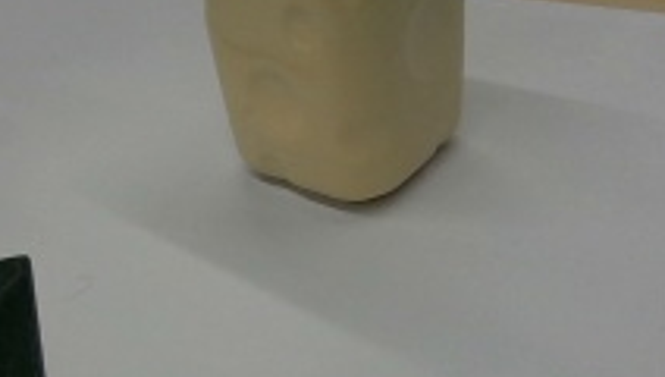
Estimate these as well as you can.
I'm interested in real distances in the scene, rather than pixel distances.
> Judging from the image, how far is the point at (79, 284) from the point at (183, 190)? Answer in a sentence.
The point at (79, 284) and the point at (183, 190) sit about 0.067 meters from each other.
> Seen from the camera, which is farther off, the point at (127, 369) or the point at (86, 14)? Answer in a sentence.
Between the point at (127, 369) and the point at (86, 14), the greater distance from the camera belongs to the point at (86, 14).
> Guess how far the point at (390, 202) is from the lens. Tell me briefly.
The depth of the point at (390, 202) is 0.284 meters.
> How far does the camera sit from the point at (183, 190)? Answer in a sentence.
Seen from the camera, the point at (183, 190) lies at a depth of 0.308 meters.
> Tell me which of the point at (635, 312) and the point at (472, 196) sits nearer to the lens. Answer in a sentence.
Out of the point at (635, 312) and the point at (472, 196), closest to the camera is the point at (635, 312).
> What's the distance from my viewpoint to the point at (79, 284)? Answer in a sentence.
Measured from the camera, the point at (79, 284) is 0.260 meters away.
